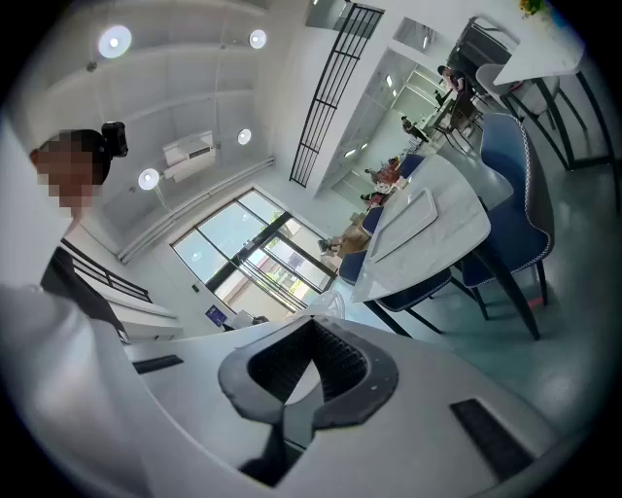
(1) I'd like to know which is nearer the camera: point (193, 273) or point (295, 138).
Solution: In this photo, of point (193, 273) and point (295, 138), the one closer to the camera is point (193, 273).
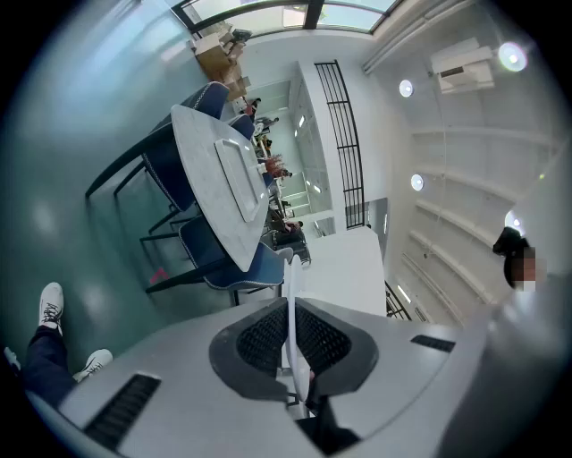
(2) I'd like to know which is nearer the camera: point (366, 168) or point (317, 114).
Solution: In this photo, of point (366, 168) and point (317, 114), the one closer to the camera is point (317, 114).
